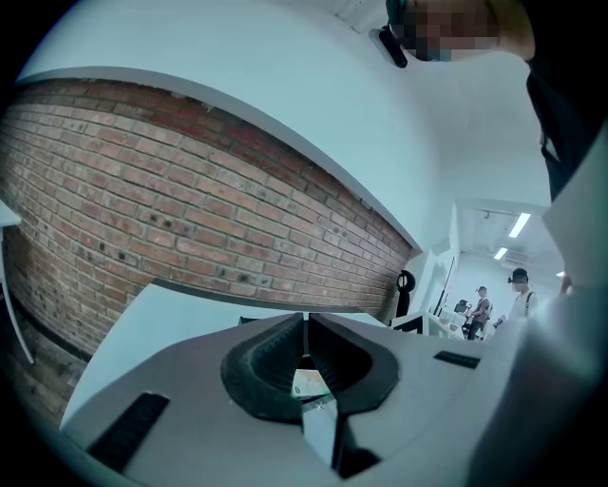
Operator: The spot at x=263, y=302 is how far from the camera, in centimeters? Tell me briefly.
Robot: The camera sees the spot at x=263, y=302 at a depth of 59.9 cm.
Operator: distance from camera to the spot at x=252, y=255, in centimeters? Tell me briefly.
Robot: In camera coordinates, the spot at x=252, y=255 has a depth of 56.5 cm.
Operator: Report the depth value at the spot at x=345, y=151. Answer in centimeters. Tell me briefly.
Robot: From the lens, the spot at x=345, y=151 is about 53.6 cm away.
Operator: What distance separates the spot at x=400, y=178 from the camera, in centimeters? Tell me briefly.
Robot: From the lens, the spot at x=400, y=178 is about 78.2 cm away.
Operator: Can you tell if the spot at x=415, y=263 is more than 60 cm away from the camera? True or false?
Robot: true
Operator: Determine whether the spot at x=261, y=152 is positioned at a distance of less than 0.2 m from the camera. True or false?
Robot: false
